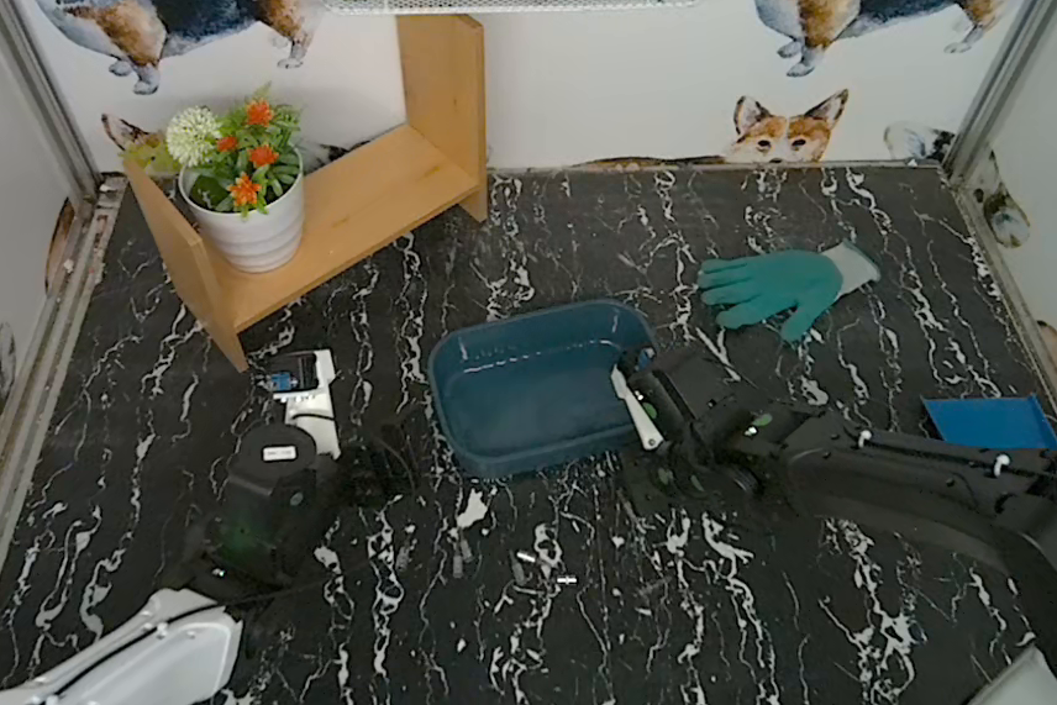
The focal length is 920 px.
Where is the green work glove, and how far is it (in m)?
(803, 288), 1.101 m
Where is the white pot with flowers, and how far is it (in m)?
(240, 168), 0.944 m
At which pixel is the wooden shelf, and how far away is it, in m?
(373, 190), 1.162 m
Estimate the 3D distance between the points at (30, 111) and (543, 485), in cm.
77.0
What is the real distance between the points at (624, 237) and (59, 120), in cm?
72.7
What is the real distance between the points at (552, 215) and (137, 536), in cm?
61.5
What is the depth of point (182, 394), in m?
1.031
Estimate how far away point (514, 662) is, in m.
0.842
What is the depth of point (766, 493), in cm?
67.3
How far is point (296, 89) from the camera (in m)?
1.169
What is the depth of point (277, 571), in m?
0.671
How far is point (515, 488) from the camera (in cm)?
95.3
